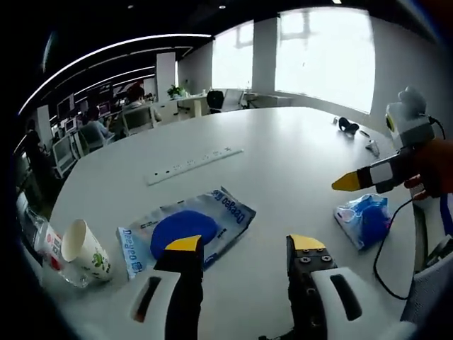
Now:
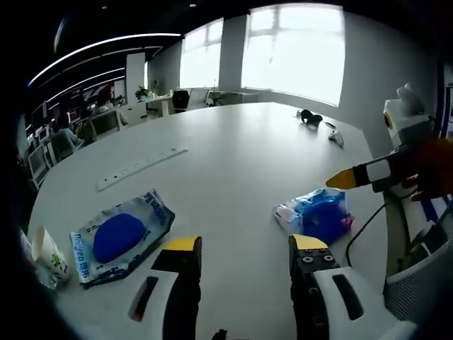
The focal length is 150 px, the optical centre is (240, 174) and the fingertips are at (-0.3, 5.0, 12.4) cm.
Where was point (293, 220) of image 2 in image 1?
[352, 221]
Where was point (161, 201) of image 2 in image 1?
[234, 199]
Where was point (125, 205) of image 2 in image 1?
[189, 201]
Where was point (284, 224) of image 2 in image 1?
[343, 224]
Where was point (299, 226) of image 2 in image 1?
[357, 225]
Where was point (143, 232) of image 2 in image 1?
[215, 230]
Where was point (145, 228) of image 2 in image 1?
[218, 226]
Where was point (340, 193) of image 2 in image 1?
[383, 199]
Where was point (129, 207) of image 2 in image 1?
[195, 204]
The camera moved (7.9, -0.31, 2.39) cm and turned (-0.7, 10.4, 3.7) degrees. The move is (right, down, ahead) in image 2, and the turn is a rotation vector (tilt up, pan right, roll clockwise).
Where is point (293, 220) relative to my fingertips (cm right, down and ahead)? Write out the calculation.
Same point in image 1: (352, 221)
Lens distortion: too large to triangulate
Depth ≈ 19.8 cm
Right of the camera ≈ 7.6 cm
Down from the camera ≈ 6.6 cm
Offset = (right, down, depth) - fingertips = (7.6, 6.6, 19.8) - (-0.3, 5.0, 12.4) = (7.9, 1.6, 7.4) cm
Would closing now pinch that exact spot? no
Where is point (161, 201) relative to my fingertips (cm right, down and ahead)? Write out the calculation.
Same point in image 1: (234, 199)
Lens distortion: too large to triangulate
Depth ≈ 21.6 cm
Right of the camera ≈ -12.9 cm
Down from the camera ≈ 4.4 cm
Offset = (right, down, depth) - fingertips = (-12.9, 4.4, 21.6) - (-0.3, 5.0, 12.4) = (-12.6, -0.6, 9.2) cm
Would closing now pinch that exact spot? no
